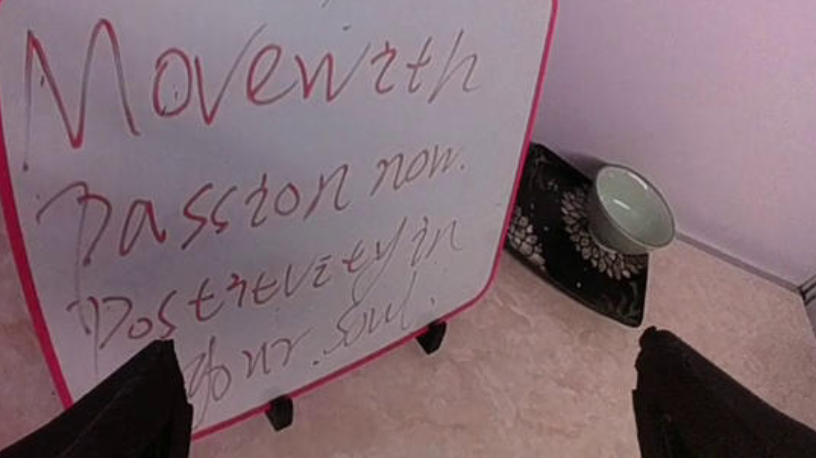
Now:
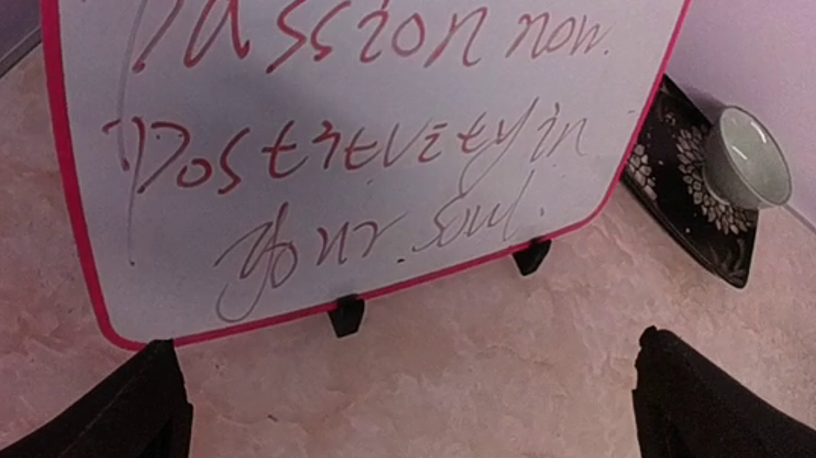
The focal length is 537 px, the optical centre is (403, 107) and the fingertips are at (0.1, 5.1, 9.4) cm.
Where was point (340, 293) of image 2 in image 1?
[271, 396]
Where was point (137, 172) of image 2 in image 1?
[97, 334]
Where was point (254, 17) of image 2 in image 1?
[165, 212]
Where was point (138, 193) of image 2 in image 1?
[100, 348]
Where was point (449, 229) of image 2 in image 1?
[352, 331]
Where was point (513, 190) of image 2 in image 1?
[401, 290]
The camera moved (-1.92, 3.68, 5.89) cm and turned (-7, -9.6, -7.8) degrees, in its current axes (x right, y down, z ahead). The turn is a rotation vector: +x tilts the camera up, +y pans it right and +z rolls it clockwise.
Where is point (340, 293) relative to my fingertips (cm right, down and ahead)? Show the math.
Match in image 1: (271, 396)
Lens distortion: too large to triangulate
Depth ≈ 27.5 cm
Right of the camera ≈ -3.4 cm
Down from the camera ≈ 10.0 cm
Offset = (right, down, depth) − fingertips = (-3.4, 10.0, 27.5) − (0.1, 5.1, 9.4) = (-3.5, 4.9, 18.1) cm
Between the fingers? no
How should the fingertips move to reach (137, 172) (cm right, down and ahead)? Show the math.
Match in image 1: (97, 334)
Lens distortion: too large to triangulate
Depth ≈ 17.9 cm
Right of the camera ≈ -9.7 cm
Down from the camera ≈ 2.4 cm
Offset = (right, down, depth) − fingertips = (-9.7, 2.4, 17.9) − (0.1, 5.1, 9.4) = (-9.8, -2.7, 8.5) cm
Between the fingers? no
